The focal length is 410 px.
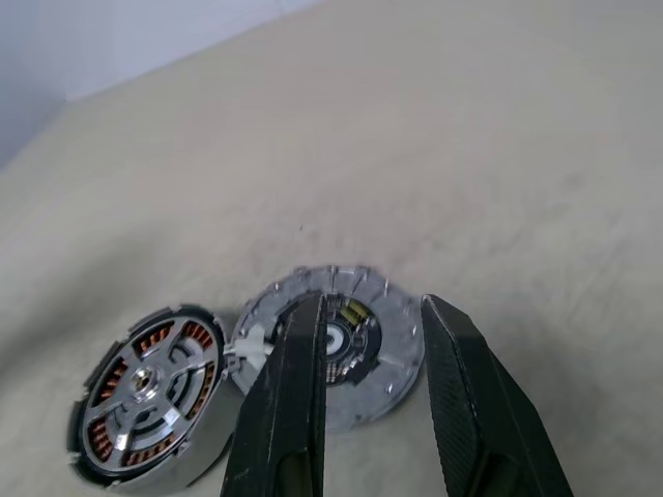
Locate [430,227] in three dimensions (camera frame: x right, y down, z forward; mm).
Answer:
(57, -12, 223)

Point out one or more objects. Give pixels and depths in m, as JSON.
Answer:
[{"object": "spoked rotor", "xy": [166, 375], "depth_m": 0.181}]

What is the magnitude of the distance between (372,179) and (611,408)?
179 millimetres

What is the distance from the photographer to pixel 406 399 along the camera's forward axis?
15.5 centimetres

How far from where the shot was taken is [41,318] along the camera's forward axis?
0.307 m

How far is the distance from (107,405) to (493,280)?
0.602 ft

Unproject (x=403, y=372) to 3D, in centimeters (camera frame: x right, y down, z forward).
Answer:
(2.9, 4.6, 15.4)

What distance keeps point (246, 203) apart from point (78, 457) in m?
0.190

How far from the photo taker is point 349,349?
165mm

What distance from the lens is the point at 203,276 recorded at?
26.9 cm

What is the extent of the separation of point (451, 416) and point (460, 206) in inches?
6.60

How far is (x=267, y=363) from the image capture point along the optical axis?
7.7cm

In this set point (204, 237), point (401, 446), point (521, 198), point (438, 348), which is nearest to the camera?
point (438, 348)

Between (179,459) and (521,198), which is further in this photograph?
(521,198)

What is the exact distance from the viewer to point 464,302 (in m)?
0.184

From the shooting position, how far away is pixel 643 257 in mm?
167

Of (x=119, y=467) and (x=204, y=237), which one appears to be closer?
(x=119, y=467)

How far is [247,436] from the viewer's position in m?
0.065
